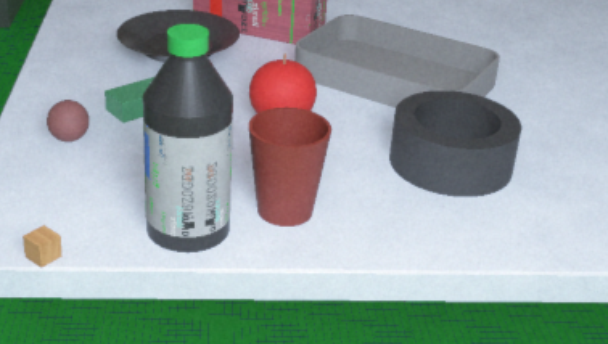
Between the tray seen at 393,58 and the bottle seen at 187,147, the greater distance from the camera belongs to the tray.
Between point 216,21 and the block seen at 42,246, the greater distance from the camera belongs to point 216,21.
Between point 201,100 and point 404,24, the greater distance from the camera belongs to point 404,24.
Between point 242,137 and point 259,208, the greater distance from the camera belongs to point 242,137.
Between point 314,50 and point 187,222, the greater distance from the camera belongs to point 314,50.
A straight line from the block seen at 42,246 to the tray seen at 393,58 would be 50.8 centimetres long.
